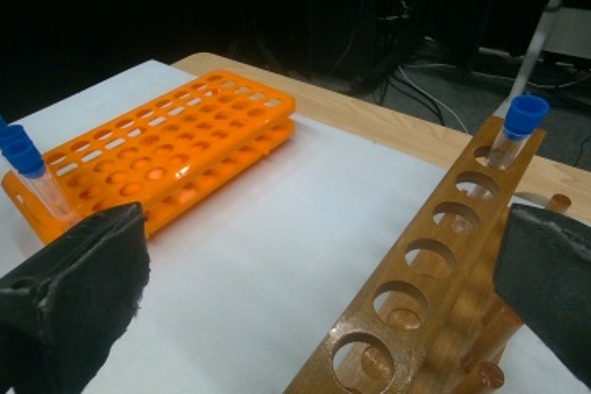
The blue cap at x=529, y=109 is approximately 1.5cm in width.
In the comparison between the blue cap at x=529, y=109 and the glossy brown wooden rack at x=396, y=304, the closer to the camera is the blue cap.
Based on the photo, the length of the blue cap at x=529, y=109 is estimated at 2.3cm.
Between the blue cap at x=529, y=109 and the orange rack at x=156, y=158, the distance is 25.8cm.
